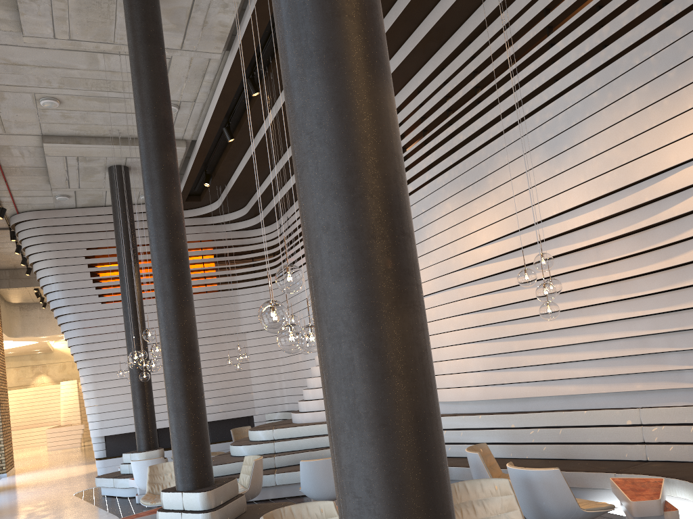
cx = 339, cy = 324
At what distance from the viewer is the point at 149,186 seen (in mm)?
6034

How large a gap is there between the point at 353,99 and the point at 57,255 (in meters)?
13.3

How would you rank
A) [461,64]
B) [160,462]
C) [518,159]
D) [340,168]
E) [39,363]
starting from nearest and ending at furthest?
1. [340,168]
2. [518,159]
3. [461,64]
4. [160,462]
5. [39,363]

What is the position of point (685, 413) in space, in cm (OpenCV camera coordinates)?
(326, 84, 562)

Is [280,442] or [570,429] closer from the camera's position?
[570,429]

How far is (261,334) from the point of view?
14.2 m

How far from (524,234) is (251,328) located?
898 cm

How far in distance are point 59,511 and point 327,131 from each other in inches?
385

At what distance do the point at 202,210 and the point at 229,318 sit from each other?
2636 millimetres

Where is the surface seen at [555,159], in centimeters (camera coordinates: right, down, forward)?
(206, -157, 569)

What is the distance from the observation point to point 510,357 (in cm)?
690

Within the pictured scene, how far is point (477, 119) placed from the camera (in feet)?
22.0

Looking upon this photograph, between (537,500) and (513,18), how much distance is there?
4.83m

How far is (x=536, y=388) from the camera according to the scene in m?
6.72

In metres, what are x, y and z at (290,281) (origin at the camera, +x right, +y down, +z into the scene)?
(-0.28, -0.24, 3.36)

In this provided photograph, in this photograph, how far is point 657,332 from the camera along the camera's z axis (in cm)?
549

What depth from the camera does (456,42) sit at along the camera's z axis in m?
6.95

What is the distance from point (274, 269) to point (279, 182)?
101 inches

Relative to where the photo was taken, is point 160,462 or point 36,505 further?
point 36,505

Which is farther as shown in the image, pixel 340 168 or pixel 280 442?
pixel 280 442

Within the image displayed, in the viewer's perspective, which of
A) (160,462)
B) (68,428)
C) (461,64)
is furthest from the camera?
(68,428)

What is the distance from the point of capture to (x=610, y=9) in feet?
16.3

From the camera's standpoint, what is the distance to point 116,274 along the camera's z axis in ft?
49.7
